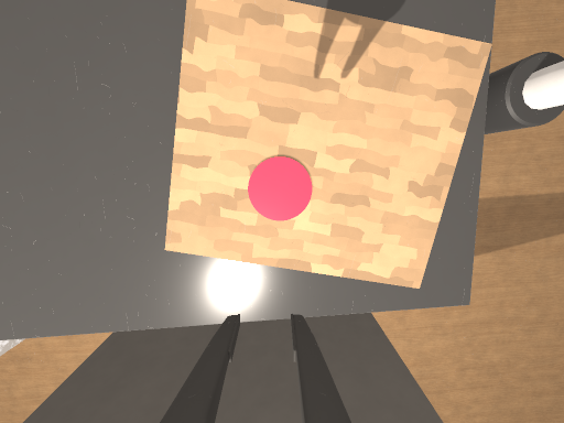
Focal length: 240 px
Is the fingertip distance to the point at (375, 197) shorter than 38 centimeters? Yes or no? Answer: yes
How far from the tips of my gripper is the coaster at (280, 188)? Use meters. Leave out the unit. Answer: 0.241
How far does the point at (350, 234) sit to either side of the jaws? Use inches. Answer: right 4.5
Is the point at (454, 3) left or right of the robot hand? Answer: right
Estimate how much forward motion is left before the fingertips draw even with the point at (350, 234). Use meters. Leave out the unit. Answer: 0.242
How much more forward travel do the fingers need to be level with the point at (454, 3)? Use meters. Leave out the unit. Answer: 0.250
